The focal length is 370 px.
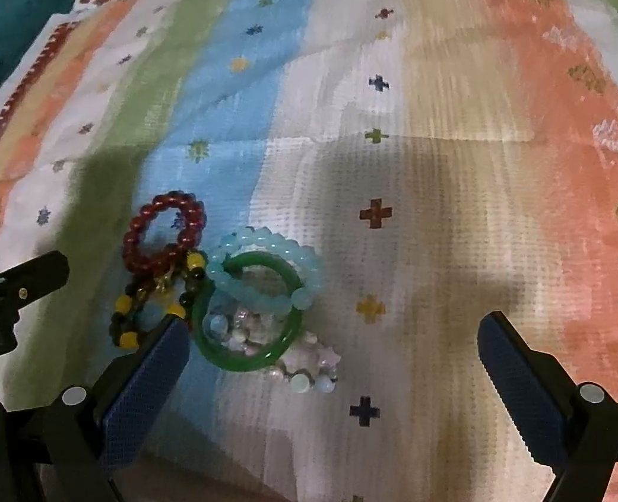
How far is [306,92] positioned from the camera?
27.3cm

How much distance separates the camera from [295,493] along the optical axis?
16.9cm

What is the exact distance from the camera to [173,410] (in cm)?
20.3

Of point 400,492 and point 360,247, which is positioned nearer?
point 400,492

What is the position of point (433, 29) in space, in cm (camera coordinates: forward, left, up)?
(27.9, -11.3, 20.5)

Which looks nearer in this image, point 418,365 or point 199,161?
point 418,365

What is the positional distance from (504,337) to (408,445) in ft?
0.34

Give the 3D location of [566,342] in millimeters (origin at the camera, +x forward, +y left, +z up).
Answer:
(163, -142, -55)

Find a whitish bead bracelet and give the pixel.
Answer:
[308, 367]

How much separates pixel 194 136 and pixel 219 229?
0.10 m

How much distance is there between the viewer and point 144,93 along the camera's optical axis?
0.34 metres

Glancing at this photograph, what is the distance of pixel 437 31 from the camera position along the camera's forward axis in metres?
0.28

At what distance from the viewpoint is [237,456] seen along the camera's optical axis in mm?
185

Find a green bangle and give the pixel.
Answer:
(248, 314)

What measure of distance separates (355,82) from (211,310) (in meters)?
0.20

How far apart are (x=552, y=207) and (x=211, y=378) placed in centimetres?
23.6

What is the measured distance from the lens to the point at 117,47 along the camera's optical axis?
409 millimetres

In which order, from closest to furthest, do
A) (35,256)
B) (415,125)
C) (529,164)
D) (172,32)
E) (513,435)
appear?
(513,435) → (529,164) → (415,125) → (35,256) → (172,32)

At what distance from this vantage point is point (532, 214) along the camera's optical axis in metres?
0.19
